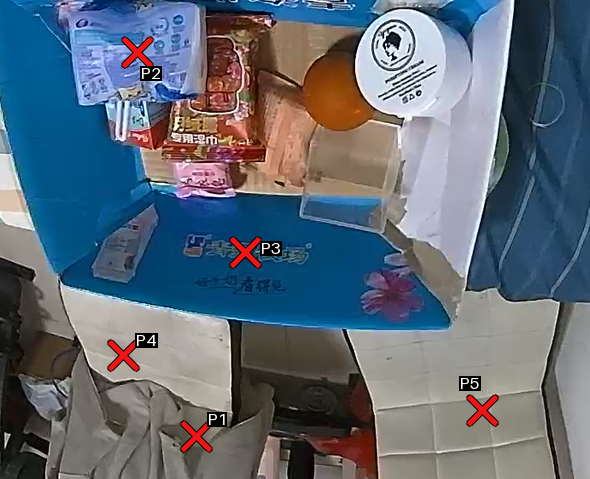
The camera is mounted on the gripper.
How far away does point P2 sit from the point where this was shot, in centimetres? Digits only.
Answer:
31.6
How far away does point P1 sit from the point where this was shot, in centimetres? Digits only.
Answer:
122.3
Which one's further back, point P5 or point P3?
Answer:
point P5
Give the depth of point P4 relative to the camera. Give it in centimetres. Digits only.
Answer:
122.0
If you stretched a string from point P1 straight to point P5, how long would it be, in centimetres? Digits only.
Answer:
68.3
